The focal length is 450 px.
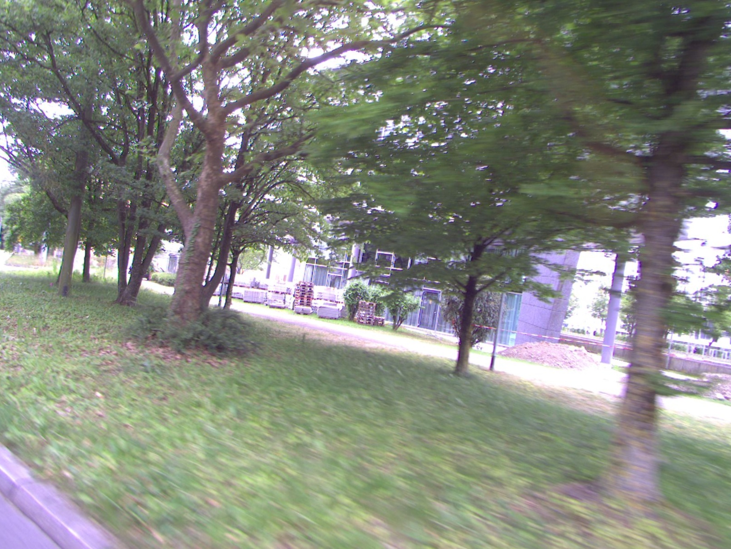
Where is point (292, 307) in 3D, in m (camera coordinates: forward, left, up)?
(26.57, 4.37, -1.87)

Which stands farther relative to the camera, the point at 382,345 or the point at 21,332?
the point at 382,345

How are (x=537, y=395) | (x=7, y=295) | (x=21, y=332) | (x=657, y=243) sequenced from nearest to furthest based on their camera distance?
(x=657, y=243)
(x=21, y=332)
(x=537, y=395)
(x=7, y=295)

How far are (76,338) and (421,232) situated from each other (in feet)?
19.6

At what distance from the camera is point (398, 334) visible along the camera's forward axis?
2090 cm

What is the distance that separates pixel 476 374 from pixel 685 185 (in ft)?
22.8

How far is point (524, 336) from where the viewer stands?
67.4 feet

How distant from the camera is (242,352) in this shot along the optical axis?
8076 millimetres

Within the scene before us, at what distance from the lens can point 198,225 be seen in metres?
8.02

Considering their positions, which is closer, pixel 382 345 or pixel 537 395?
pixel 537 395

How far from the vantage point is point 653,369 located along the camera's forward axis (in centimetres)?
353

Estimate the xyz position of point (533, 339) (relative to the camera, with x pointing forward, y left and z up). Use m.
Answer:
(19.76, -7.26, -2.70)

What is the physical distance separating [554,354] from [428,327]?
12.9 metres

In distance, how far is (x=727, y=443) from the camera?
22.4 ft

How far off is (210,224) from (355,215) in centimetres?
317

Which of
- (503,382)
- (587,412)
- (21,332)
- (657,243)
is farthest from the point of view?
(503,382)

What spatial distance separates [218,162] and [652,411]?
7.36m

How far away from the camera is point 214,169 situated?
813cm

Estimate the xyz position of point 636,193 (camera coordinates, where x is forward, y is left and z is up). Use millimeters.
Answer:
(3531, -2059, 594)

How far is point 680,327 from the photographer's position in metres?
3.43

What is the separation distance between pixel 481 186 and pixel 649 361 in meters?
2.07

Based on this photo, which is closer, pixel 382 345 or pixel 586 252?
pixel 586 252

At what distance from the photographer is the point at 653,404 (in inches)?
138
